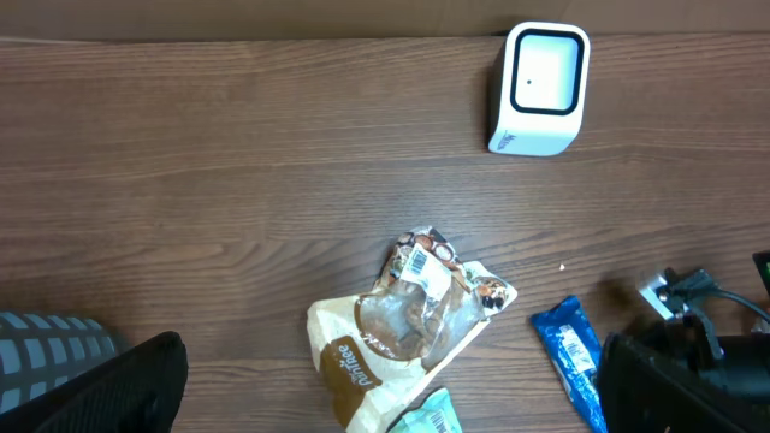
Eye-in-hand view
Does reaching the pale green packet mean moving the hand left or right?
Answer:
right
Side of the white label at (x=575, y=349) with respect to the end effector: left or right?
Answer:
right
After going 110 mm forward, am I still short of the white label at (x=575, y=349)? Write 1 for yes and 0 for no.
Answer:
1
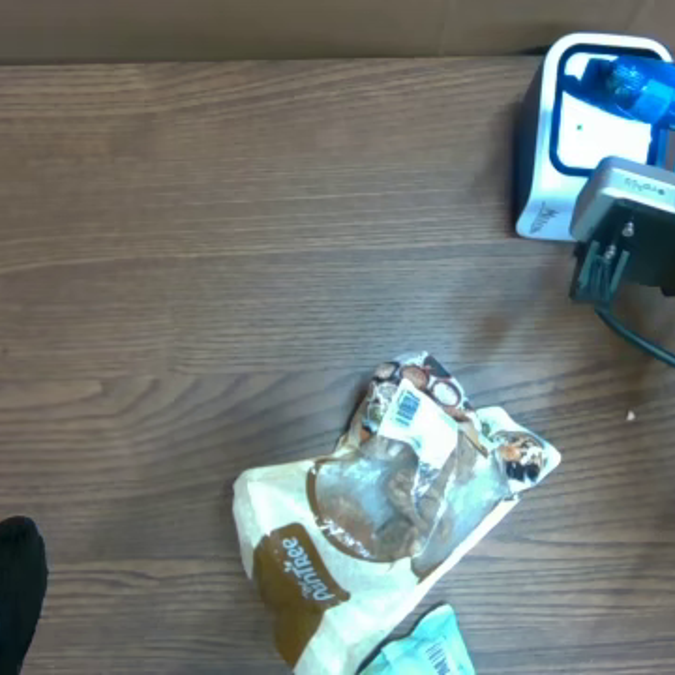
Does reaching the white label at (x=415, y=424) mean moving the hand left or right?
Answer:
right
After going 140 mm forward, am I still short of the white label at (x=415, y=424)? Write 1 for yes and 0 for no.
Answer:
1
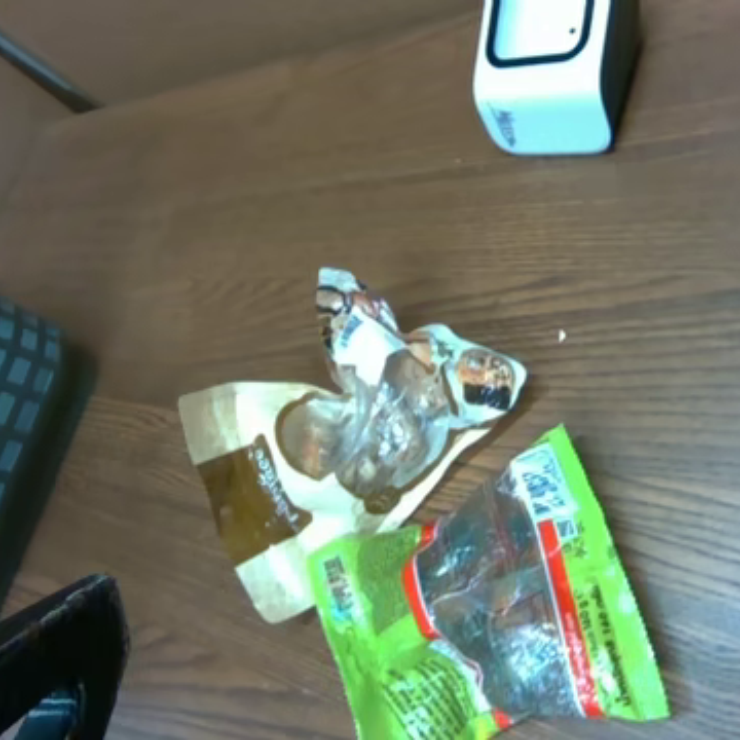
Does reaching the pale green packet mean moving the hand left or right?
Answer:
right
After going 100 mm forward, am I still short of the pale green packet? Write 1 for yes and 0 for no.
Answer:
1
